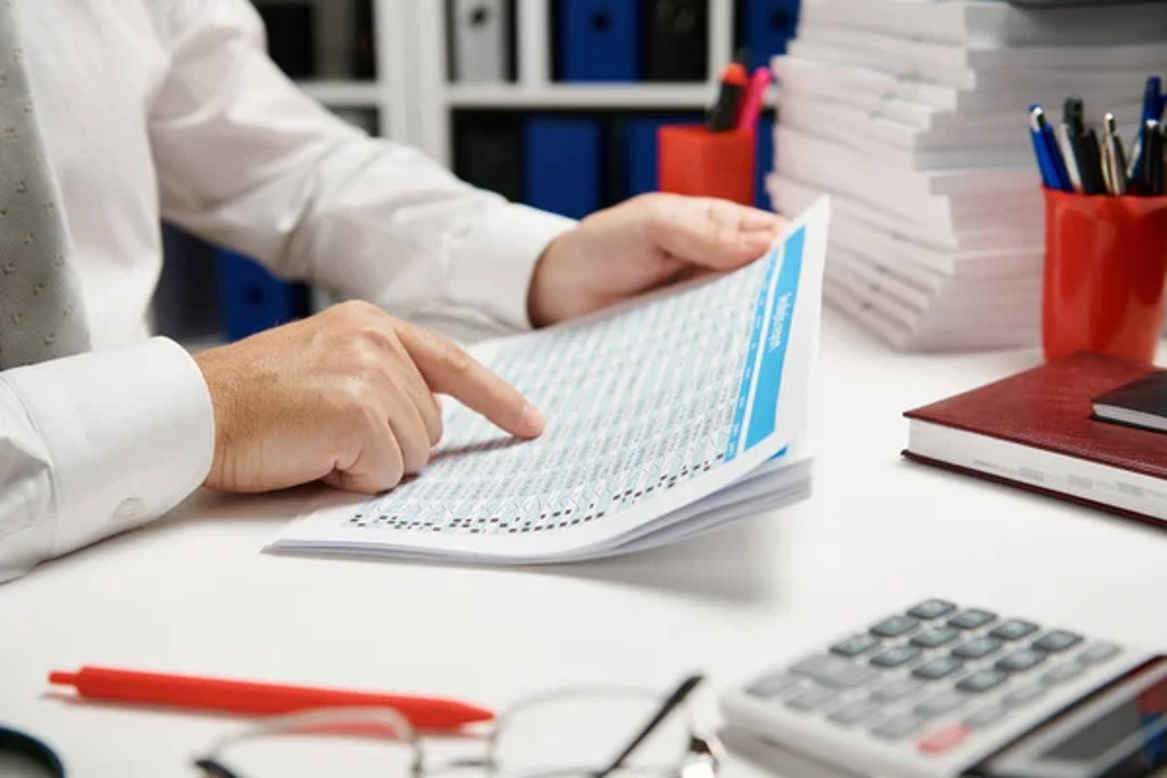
what depth is the red pen at (255, 695) at
Use centimetres. 68.2 centimetres.
Find the depth of the printed document. Use centimetres. 86.8 centimetres.
What's the depth to the point at (895, 212)? Use centimetres. 108.8 centimetres.
What distance separates the point at (1086, 514) from the camera? Use centimetres. 81.9 centimetres.
